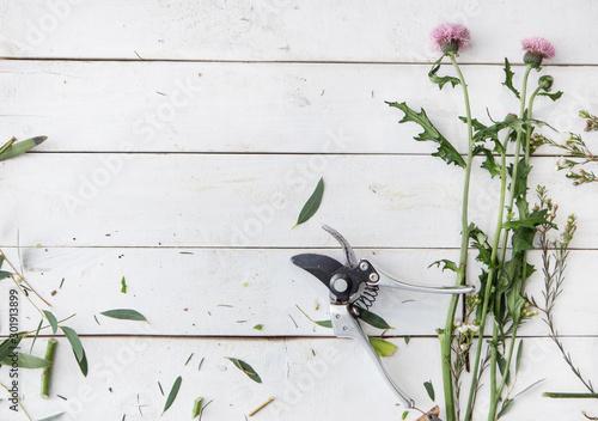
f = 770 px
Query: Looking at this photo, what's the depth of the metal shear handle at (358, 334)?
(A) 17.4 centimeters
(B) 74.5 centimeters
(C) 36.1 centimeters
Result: B
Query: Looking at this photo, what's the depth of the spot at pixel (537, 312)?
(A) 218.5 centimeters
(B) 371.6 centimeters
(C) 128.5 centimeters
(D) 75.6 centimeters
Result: D
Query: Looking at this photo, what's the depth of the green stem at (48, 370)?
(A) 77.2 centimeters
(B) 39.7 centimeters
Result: A
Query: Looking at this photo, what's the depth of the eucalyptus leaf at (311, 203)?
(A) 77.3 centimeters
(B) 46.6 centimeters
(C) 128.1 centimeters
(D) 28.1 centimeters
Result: A
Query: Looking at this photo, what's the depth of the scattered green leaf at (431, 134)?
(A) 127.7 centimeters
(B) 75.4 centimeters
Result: B
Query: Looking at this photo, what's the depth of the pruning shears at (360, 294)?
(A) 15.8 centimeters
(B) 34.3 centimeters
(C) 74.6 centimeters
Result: C
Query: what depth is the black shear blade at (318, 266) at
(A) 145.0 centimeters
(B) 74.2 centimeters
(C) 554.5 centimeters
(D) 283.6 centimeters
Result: B
